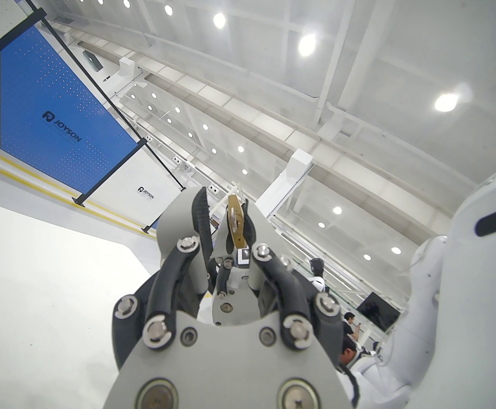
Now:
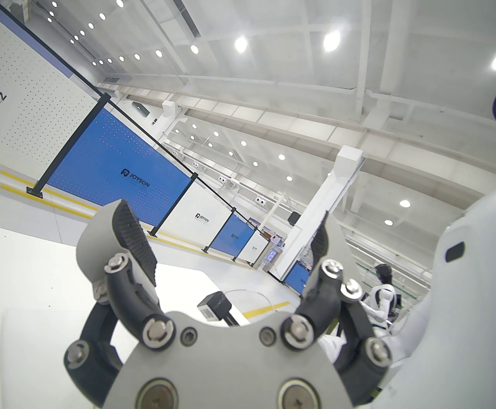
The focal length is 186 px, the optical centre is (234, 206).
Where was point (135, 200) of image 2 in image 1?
[62, 157]
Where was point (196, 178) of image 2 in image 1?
[144, 145]
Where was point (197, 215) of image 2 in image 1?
[141, 189]
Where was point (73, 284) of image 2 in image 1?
out of view
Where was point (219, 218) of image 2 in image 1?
[166, 198]
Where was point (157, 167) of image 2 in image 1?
[95, 121]
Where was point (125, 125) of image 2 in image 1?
[60, 56]
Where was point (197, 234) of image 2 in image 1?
[137, 211]
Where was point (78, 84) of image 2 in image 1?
out of view
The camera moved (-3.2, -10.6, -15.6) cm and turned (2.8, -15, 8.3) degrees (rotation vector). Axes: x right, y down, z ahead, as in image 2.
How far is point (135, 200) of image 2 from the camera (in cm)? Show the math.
Same point in image 1: (62, 157)
Lens distortion: too large to triangulate
Estimated depth: about 235.7 cm
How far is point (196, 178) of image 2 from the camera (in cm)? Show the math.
Same point in image 1: (144, 145)
Lens distortion: small
Without the rotation = (144, 145) rotated by (-2.8, 15, -8.3) degrees = (193, 169)
Shift in y = 169 - 178 = -9 px, too small to triangulate
Estimated depth: about 293.0 cm
